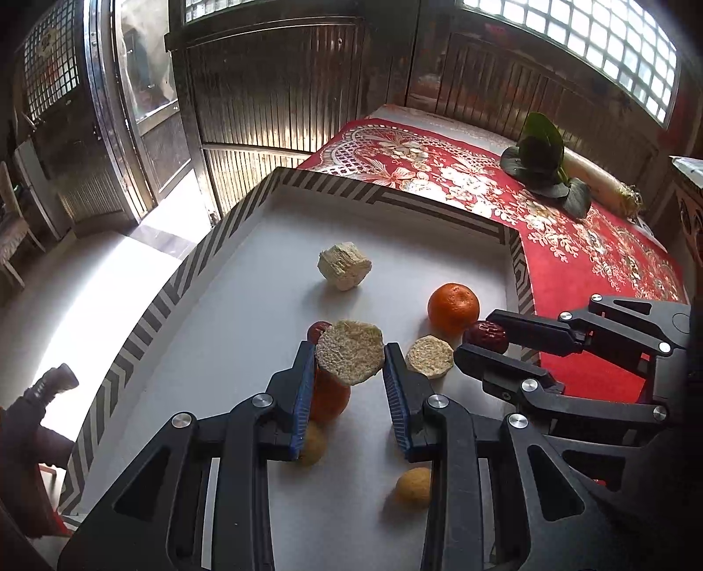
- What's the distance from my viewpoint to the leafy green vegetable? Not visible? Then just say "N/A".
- about 30.3 cm
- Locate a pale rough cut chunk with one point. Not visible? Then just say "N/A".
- [350, 351]
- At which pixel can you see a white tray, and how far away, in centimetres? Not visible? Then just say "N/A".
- [175, 285], 14.5 cm
